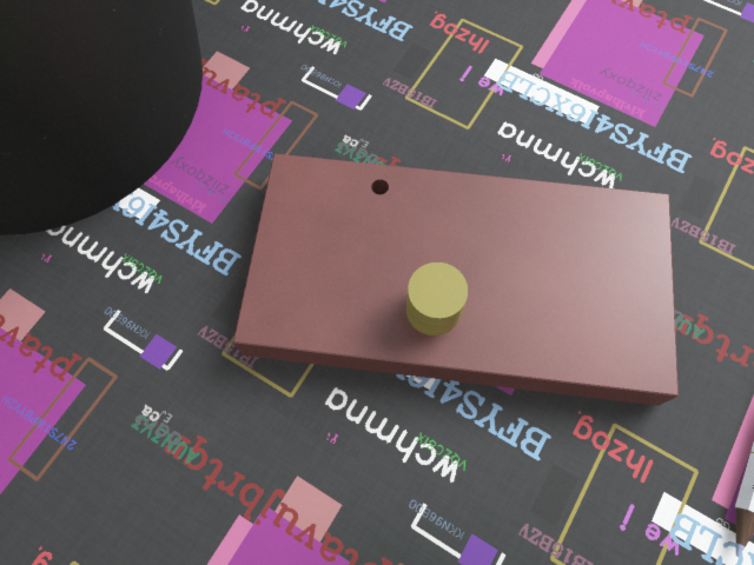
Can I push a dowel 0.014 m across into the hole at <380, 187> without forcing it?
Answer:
no
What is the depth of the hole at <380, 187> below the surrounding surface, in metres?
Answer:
0.011
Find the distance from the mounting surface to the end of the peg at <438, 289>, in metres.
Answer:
0.022
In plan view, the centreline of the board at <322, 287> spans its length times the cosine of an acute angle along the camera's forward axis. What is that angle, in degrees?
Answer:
81
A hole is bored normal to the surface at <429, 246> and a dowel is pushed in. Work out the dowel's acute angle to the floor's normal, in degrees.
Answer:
0
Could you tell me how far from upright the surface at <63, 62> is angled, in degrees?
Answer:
4
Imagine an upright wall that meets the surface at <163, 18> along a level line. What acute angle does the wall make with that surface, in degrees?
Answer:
6
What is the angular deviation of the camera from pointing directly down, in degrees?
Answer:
22
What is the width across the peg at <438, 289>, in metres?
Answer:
0.022
